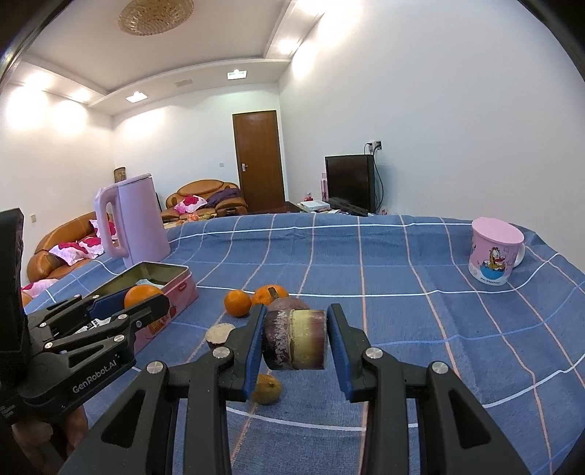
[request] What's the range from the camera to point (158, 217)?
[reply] Roughly 48.4 cm
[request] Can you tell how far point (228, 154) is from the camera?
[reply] Roughly 395.0 cm
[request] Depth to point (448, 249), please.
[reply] Roughly 34.9 cm
